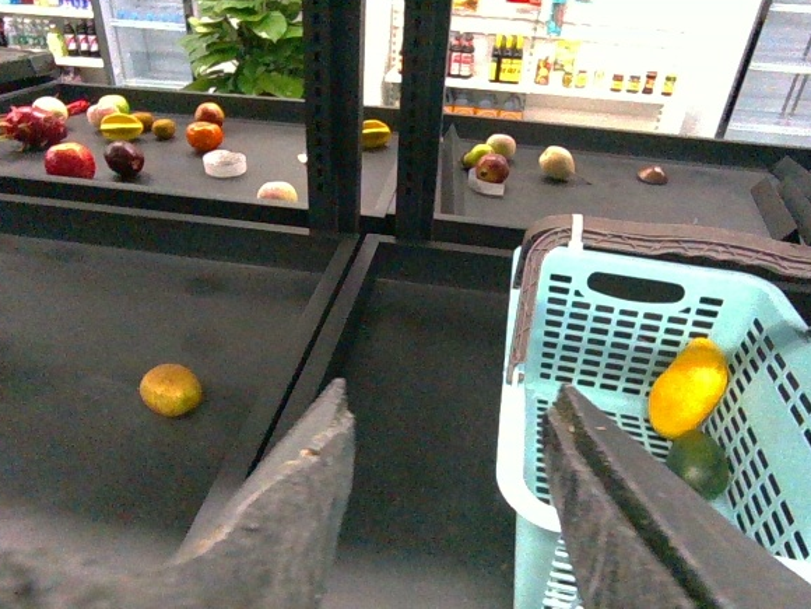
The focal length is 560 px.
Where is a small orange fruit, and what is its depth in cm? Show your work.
Location: (172, 389)
Opposite edges: (150, 370), (191, 410)
Apparent size = sqrt((191 - 150)^2 + (410 - 370)^2) = 57 px
True size: about 7.3 cm
Depth = focal length * true size / apparent size = 560 * 7.3 / 57 = 71.7 cm
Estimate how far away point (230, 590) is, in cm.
7.4
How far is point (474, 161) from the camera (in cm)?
145.0
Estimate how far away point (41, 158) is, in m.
1.382
